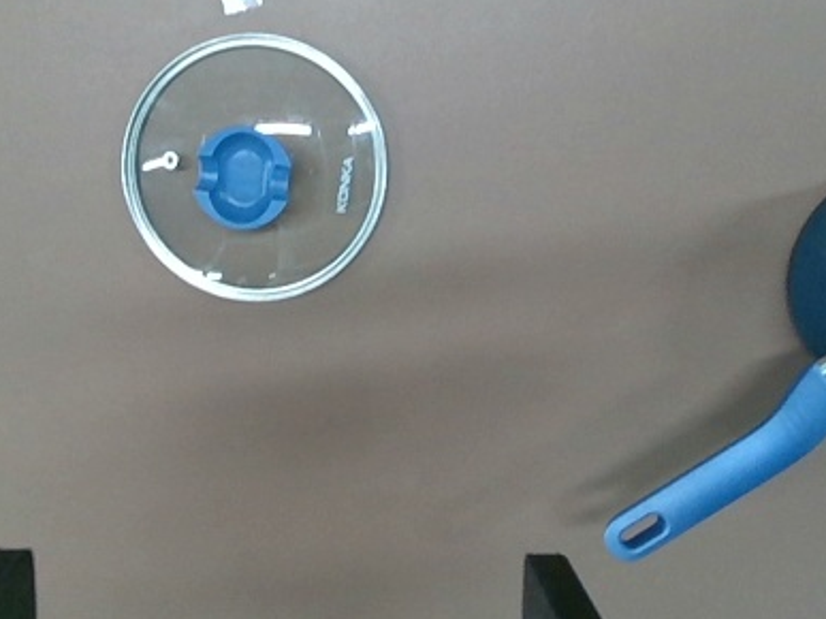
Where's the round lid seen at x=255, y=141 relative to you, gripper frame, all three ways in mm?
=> Left: 37 mm / up: 101 mm / forward: 330 mm
